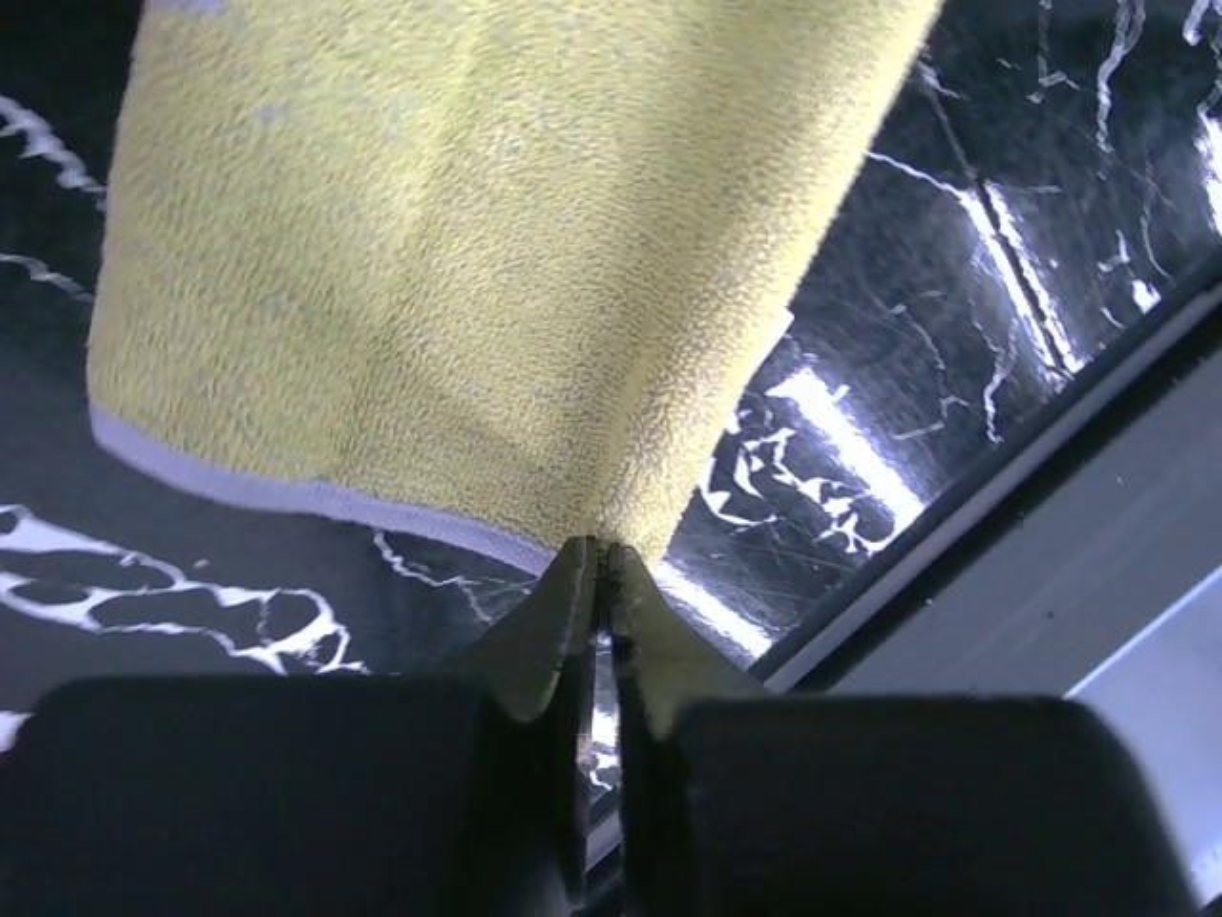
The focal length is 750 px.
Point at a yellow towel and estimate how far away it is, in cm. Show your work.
Location: (455, 262)
Endpoints: (100, 284), (797, 284)
Size in the image = 797 - 100 = 697 px
True size: about 11.9 cm
Depth = focal length * true size / size in the image = 750 * 11.9 / 697 = 12.8 cm
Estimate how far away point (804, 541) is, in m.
0.235
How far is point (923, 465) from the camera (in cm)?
23.5
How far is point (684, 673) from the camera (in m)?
0.083
